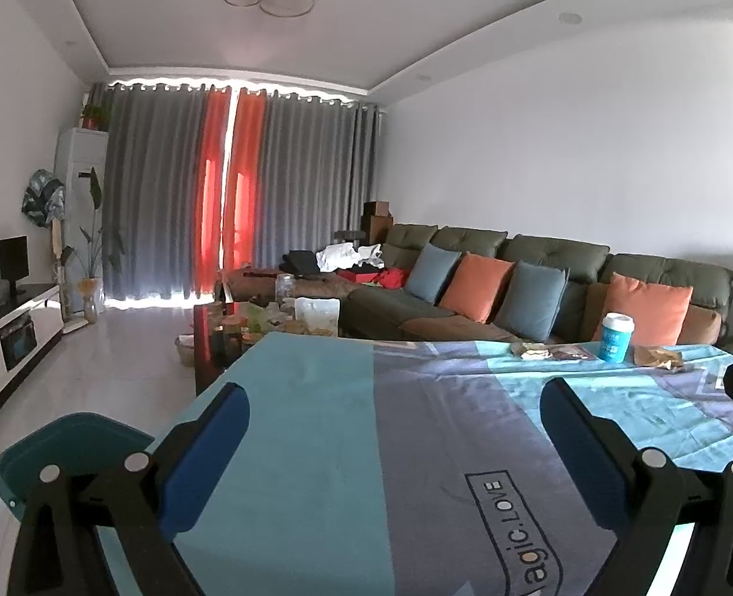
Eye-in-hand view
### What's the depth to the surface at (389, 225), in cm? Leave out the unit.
385.2

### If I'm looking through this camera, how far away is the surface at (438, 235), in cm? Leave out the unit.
287.4

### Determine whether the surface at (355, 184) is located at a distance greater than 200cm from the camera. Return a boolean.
True

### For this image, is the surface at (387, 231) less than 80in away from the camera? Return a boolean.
False

